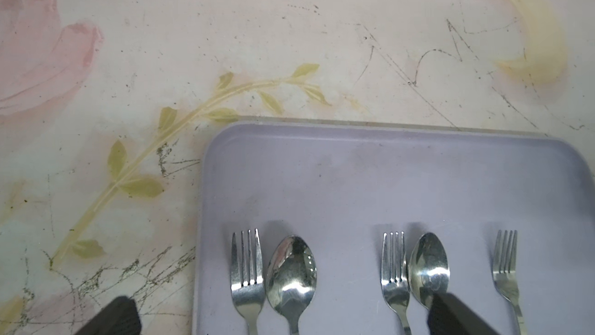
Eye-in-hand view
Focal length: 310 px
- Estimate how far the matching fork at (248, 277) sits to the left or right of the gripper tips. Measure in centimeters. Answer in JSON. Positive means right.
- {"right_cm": -2.6}
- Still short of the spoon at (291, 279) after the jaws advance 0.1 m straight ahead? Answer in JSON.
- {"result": false}
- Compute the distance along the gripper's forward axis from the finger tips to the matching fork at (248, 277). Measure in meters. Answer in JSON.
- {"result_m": 0.092}
